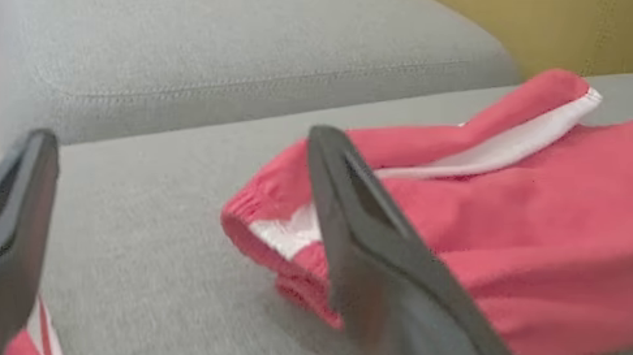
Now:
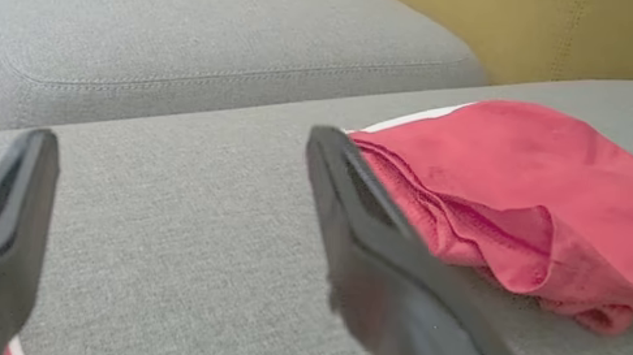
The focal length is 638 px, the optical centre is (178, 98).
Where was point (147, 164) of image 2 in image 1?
[183, 184]
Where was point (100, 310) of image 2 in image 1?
[146, 339]
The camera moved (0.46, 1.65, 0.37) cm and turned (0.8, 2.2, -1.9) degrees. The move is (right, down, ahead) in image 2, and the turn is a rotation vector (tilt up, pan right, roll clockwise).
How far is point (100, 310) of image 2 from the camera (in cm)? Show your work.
Match in image 1: (146, 339)
Lens distortion: small
With the camera's turn undone = (146, 339) rotated by (-0.8, -2.2, 1.9) degrees = (113, 348)
Shift in y = 348 − 310 = 38 px
Pixels from centre = 348 − 98 = 250 px
Depth = (focal length × move down − pixels from centre × move ahead) ÷ shift = (638 × 1.65 − 250 × 0.37) ÷ 38 = (1052.7 − 92.5) ÷ 38 = 960.2 ÷ 38 = 25.3 cm
